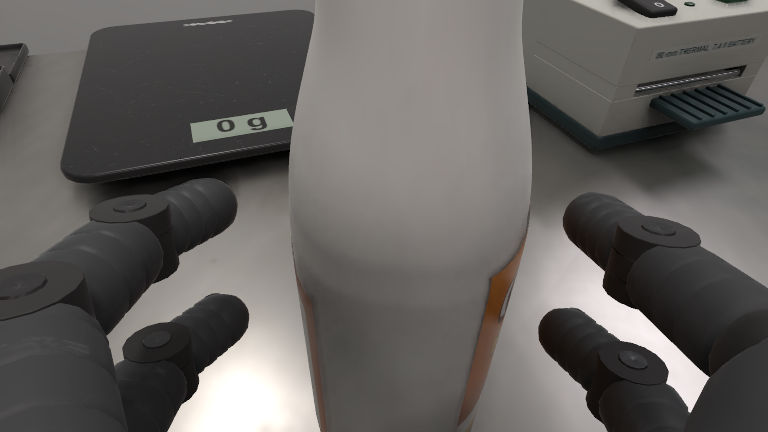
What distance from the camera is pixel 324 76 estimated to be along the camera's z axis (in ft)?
0.27

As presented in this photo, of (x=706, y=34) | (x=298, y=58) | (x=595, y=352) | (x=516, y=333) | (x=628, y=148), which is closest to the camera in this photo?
(x=595, y=352)

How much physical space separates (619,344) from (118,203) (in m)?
0.13

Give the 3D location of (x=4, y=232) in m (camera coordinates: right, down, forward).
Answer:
(-0.193, 0.008, 0.239)

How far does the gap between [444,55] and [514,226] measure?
34mm

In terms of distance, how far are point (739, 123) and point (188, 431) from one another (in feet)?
1.32

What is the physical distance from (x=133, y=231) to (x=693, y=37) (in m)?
0.31

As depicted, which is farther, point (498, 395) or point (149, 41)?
point (149, 41)

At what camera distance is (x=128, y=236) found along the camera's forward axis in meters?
0.09

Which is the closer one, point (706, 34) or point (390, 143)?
point (390, 143)

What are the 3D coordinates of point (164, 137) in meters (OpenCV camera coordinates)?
(-0.130, -0.047, 0.279)

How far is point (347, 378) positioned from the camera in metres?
0.11

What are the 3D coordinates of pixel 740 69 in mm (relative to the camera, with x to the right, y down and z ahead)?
(236, -97, 311)

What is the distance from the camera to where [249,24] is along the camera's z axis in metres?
0.43

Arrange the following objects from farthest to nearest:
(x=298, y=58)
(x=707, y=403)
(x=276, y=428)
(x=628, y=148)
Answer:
(x=298, y=58), (x=628, y=148), (x=276, y=428), (x=707, y=403)

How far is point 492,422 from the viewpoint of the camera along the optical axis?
168mm

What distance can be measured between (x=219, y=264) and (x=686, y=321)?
19.4 cm

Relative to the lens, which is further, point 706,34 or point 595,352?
point 706,34

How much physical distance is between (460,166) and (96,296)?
6.6cm

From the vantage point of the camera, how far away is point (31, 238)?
0.24 meters

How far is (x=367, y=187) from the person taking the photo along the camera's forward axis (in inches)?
3.09

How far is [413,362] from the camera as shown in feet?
0.32

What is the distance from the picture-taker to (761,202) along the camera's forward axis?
0.27 meters
